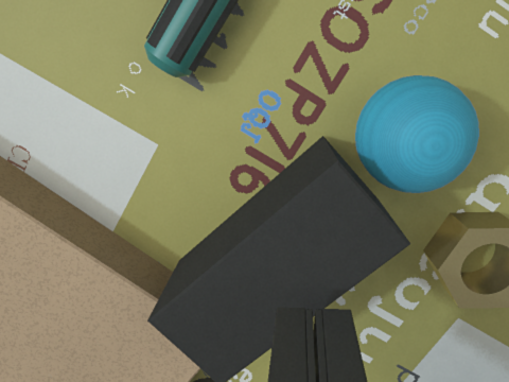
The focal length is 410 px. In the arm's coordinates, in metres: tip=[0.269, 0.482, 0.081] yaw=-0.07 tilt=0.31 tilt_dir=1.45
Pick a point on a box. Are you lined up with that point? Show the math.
Box: at (276, 261)
Where the gripper would land: (308, 289)
Gap right in the image: about -0.010 m
Gap up in the image: about 0.009 m
Image right, in the arm's axes = (cos(yaw), sin(yaw)) = (cos(-0.07), sin(-0.07)) = (0.998, -0.070)
Image up, in the arm's axes = (-sin(yaw), cos(yaw)) = (0.070, 0.998)
Move = gap right * image right + gap up * image up = -0.010 * (0.998, -0.070) + 0.009 * (0.070, 0.998) = (-0.009, 0.010) m
New position = tip + move = (0.269, 0.482) + (-0.009, 0.010) = (0.260, 0.492) m
Distance to move = sqrt((-0.009)^2 + 0.010^2) = 0.013 m
Lined up (within 0.02 m)? 0.013 < 0.02, so yes
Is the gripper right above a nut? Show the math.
Nut: at (495, 274)
Where the gripper would land: (308, 289)
Gap right in the image: about 0.075 m
Gap up in the image: about -0.013 m (as if seen from straight overhead; perspective puts the point's pixel above the landing spot)
Image right, in the arm's axes = (cos(yaw), sin(yaw)) = (cos(-0.07), sin(-0.07)) = (0.998, -0.070)
Image up, in the arm's axes = (-sin(yaw), cos(yaw)) = (0.070, 0.998)
Move = gap right * image right + gap up * image up = 0.075 * (0.998, -0.070) + (-0.013) * (0.070, 0.998) = (0.074, -0.018) m
New position = tip + move = (0.269, 0.482) + (0.074, -0.018) = (0.343, 0.464) m
Distance to move = sqrt(0.074^2 + (-0.018)^2) = 0.076 m
Lined up (within 0.02 m)? 0.076 >= 0.02, so no
